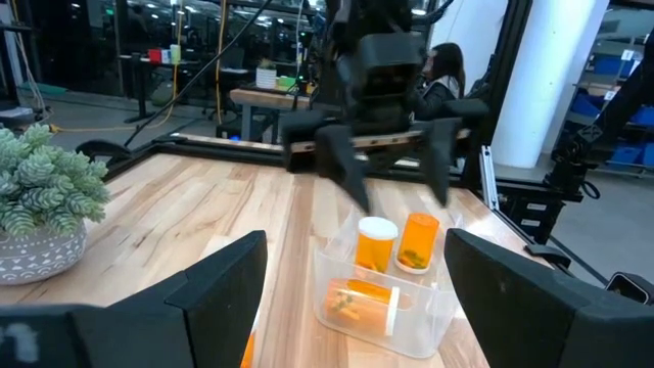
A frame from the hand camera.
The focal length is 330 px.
Seen in this image, does the gripper lie right or left of the white cap at (378, 228)?
Answer: Left.
Horizontally in the image, which side of the gripper is the plant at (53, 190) on?
Answer: Left.
If the gripper travels 30 cm the way it's pointing, do its fingertips pass the point level with the plant? Answer yes or no.
Answer: Yes.
